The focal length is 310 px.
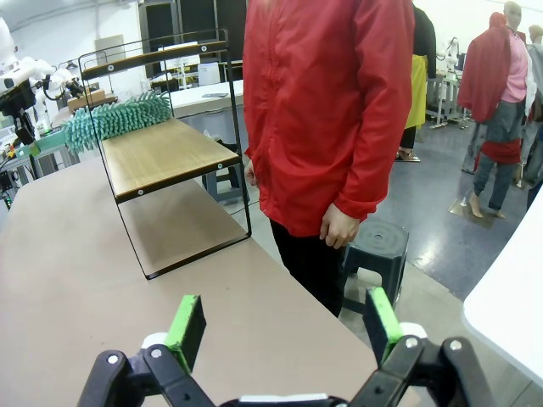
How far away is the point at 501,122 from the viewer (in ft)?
5.252

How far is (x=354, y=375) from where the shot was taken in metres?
0.322

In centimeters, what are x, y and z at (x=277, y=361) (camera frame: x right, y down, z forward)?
(0.7, 18.6, 34.8)

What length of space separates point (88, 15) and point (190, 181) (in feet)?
19.162

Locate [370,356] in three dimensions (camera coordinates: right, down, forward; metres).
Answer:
(0.124, 0.183, 0.341)

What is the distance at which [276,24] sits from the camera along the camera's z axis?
0.553 metres

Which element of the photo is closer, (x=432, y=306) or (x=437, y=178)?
(x=432, y=306)

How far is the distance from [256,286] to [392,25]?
0.505 metres

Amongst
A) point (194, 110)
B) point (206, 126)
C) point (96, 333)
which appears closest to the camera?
point (96, 333)

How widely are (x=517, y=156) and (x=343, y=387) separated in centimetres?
225.1

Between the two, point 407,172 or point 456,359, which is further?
point 407,172

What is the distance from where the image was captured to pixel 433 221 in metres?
2.017

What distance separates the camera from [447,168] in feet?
9.134

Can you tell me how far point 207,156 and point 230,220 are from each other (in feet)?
0.569

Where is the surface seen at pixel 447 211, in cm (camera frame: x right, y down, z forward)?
(137.3, 0.3, 211.6)

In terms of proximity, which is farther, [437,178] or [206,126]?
[206,126]

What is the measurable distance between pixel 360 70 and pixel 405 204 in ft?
6.448

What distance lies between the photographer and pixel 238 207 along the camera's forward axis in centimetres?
235.0

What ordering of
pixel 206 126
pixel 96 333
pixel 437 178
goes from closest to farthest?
pixel 96 333 → pixel 437 178 → pixel 206 126

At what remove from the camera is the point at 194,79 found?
5291 millimetres

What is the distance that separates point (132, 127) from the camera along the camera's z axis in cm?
69.9

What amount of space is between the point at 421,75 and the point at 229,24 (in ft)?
16.982

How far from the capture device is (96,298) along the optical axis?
1.457 feet
